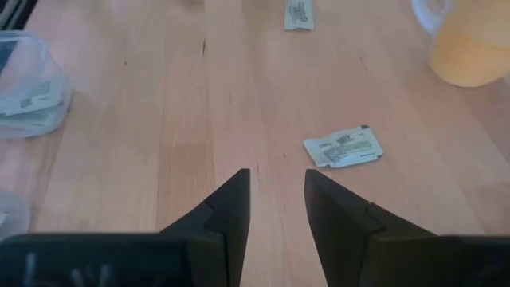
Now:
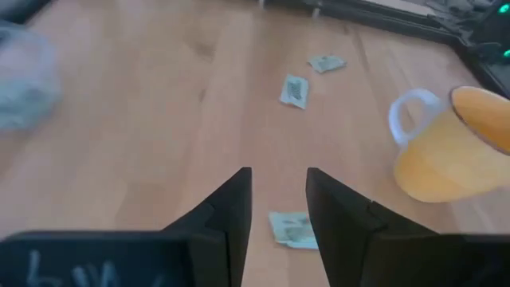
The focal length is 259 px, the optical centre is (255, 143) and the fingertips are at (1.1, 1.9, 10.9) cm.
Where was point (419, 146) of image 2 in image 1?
[450, 24]
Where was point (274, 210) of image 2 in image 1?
[308, 137]
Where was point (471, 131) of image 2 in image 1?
out of view
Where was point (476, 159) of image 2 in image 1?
out of view
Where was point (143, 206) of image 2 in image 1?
[180, 170]
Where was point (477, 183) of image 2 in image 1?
out of view
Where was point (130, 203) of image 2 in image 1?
[167, 172]
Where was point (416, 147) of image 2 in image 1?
[447, 26]
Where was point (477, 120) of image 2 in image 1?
out of view
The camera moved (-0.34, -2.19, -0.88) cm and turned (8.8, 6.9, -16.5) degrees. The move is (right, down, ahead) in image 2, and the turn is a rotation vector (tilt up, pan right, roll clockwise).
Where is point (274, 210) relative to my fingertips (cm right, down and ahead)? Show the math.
In image 1: (308, 137)
Lens distortion: small
Without the rotation = (308, 137) rotated by (-8.8, -6.9, 16.5) degrees = (271, 187)
Disparity in y = 187 − 210 = -23 px
Pixels from centre = 187 − 143 = 44 px
Depth = (focal length × move down − pixels from centre × move ahead) ÷ disparity = (259 × (-2.19) − 44 × (-0.88)) ÷ (-23) = (-567.21 − (-38.72)) ÷ (-23) = -528.49 ÷ (-23) = 23.0 cm
Right of the camera = (x − centre x) × depth ÷ focal length = (274 − 255) × 23.0 ÷ 259 = 1.7 cm
Down from the camera = (y − centre y) × depth ÷ focal length = (210 − 143) × 23.0 ÷ 259 = 5.9 cm
Offset = (right, down, depth) − fingertips = (1.7, 5.9, 23.0) − (1.1, 1.9, 10.9) = (0.6, 4.0, 12.1) cm
Between the fingers? no
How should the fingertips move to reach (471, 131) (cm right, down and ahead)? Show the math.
In image 1: out of view, so can't triangulate
Estimated depth ≈ 19.9 cm
Right of the camera ≈ 16.8 cm
Down from the camera ≈ -0.9 cm
Offset = (right, down, depth) − fingertips = (16.8, -0.9, 19.9) − (1.1, 1.9, 10.9) = (15.7, -2.8, 9.0) cm
Between the fingers? no
